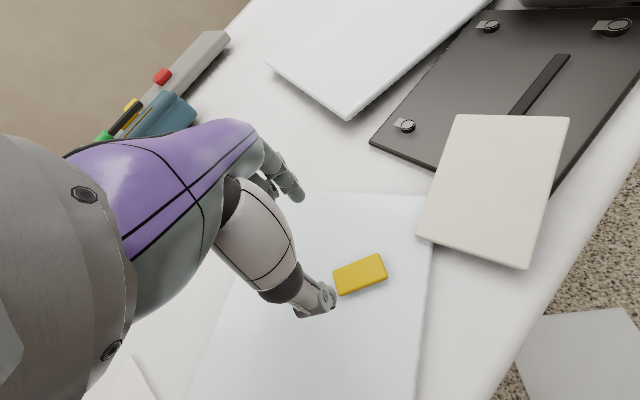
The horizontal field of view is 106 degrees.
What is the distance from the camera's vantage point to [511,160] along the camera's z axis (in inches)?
8.71

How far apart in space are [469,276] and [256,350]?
0.231 meters

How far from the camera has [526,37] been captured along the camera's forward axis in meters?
0.298

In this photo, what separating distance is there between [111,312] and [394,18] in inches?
20.61

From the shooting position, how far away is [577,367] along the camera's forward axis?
2.145 ft

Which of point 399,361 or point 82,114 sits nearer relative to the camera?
point 399,361

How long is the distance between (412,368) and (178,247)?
0.219m

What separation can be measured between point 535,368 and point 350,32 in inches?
38.69

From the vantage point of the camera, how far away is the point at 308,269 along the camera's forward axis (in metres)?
0.287

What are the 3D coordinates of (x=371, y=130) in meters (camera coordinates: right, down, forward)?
(0.075, -0.101, 0.356)

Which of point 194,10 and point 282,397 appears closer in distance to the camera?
point 282,397

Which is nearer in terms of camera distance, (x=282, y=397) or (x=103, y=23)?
(x=282, y=397)

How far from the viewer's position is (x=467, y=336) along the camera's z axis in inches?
7.95

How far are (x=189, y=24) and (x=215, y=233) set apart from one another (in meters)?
3.496

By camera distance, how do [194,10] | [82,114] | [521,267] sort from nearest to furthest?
[521,267] < [82,114] < [194,10]

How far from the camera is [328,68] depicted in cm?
42.8

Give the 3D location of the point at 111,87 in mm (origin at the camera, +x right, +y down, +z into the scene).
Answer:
(-2097, -1131, 2467)

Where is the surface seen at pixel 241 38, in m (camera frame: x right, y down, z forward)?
(-0.257, -0.529, 0.804)

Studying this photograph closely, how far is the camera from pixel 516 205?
0.208 metres

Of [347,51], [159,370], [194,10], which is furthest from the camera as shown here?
[194,10]

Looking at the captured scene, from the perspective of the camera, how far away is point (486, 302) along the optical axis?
20.6 cm

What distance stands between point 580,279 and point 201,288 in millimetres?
1029

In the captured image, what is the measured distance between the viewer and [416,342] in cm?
20.8
